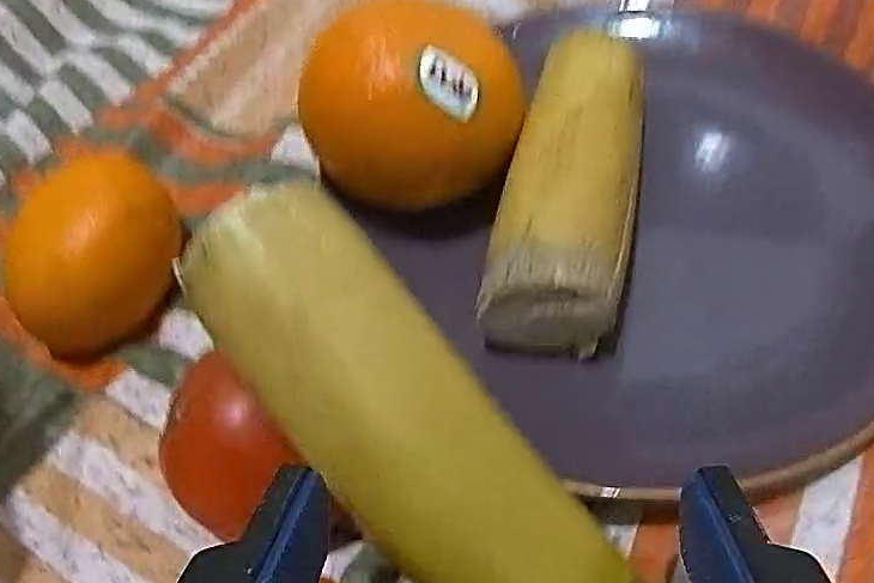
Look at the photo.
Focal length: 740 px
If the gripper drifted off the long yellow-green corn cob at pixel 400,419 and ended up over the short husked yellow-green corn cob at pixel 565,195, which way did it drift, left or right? right
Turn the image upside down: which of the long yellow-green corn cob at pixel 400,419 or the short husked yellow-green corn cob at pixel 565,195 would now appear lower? the short husked yellow-green corn cob
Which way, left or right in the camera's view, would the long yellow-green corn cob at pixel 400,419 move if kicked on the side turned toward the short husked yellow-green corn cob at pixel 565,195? left
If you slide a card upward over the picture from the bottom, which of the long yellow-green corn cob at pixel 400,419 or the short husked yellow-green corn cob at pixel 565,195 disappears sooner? the long yellow-green corn cob
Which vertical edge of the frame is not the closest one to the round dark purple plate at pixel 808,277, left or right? left
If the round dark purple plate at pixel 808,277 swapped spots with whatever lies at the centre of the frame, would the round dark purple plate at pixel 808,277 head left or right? left
